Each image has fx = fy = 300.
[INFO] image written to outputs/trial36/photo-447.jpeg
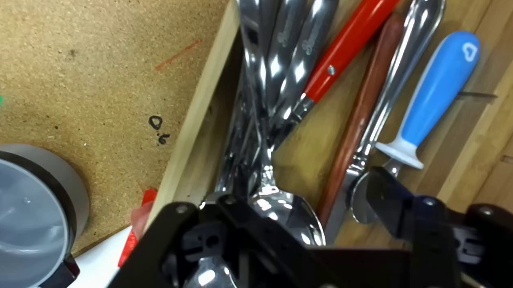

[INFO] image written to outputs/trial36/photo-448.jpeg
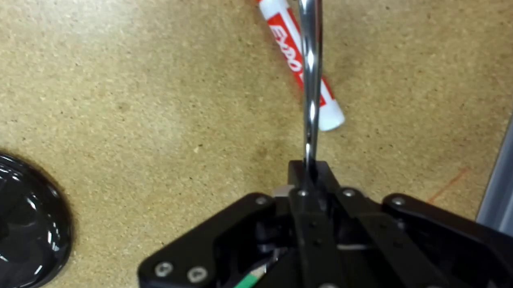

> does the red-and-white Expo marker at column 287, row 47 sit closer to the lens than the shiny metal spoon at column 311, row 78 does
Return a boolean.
false
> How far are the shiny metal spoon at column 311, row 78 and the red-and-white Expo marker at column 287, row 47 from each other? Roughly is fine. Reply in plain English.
The red-and-white Expo marker at column 287, row 47 lies at a distance from the shiny metal spoon at column 311, row 78 of about 68 millimetres.
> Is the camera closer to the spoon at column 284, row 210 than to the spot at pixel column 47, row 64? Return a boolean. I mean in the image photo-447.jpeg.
true
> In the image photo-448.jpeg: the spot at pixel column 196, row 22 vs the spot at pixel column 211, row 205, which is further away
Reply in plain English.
Ranking the spot at pixel column 196, row 22 and the spot at pixel column 211, row 205 by depth, the farther comes out as the spot at pixel column 211, row 205.
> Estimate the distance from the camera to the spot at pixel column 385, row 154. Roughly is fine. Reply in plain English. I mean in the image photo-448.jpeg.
The estimated depth of the spot at pixel column 385, row 154 from the camera is 225 millimetres.
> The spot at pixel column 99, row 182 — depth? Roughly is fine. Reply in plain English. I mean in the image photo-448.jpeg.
The camera's distance to the spot at pixel column 99, row 182 comes out to 223 millimetres.
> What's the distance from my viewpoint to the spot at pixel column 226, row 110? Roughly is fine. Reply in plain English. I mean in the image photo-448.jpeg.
The image puts the spot at pixel column 226, row 110 at a depth of 214 millimetres.
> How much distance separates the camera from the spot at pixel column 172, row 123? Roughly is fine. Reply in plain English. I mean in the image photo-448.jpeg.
The distance from the camera to the spot at pixel column 172, row 123 is 215 millimetres.
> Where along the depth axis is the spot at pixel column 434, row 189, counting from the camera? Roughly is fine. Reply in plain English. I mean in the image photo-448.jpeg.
The estimated depth of the spot at pixel column 434, row 189 from the camera is 232 millimetres.
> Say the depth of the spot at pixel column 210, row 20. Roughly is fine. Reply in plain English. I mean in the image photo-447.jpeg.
The spot at pixel column 210, row 20 appears at a camera distance of 276 millimetres.
